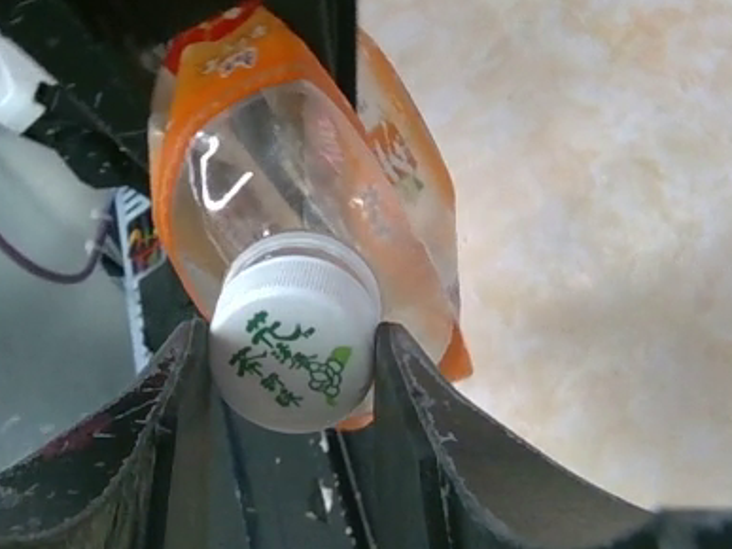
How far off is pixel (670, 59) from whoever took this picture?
0.431 metres
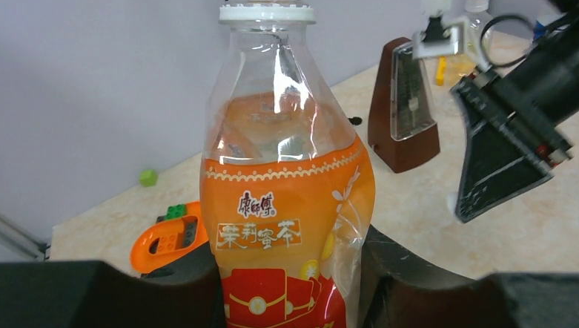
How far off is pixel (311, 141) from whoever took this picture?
0.091 metres
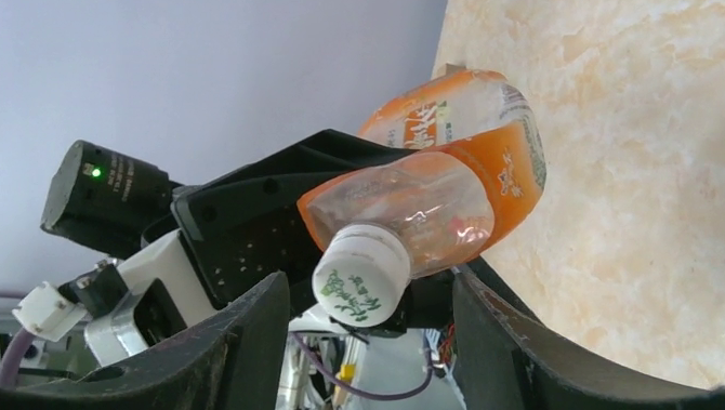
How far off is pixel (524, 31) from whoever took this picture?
0.500 metres
